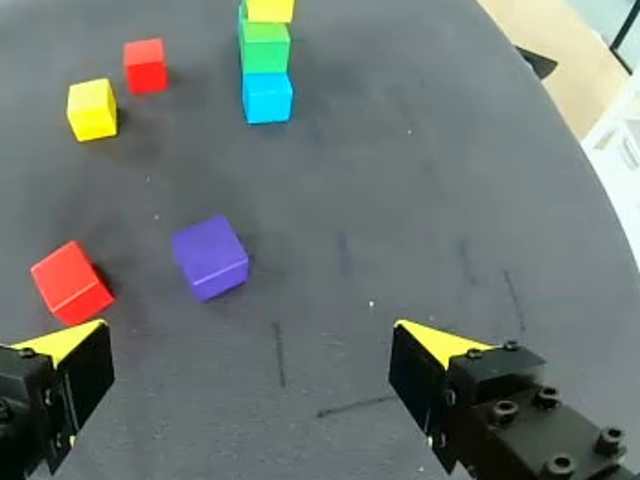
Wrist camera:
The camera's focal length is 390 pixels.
Prompt: Check whether the distance from the camera to the point at (0, 352) is below 3 cm. Write 1 for yes and 0 for no.
Response: 0

Prompt: Taking depth into account, what's the distance between the point at (346, 114) and the purple cube at (210, 256)? Round it.
Response: approx. 16 cm

Prompt: Which is farther out, the point at (276, 17) or the red cube at (72, 278)?
Response: the point at (276, 17)

Prompt: Tell me whether the point at (346, 114) is closer to the camera than the purple cube at (210, 256). Write 1 for yes and 0 for no.
Response: 0

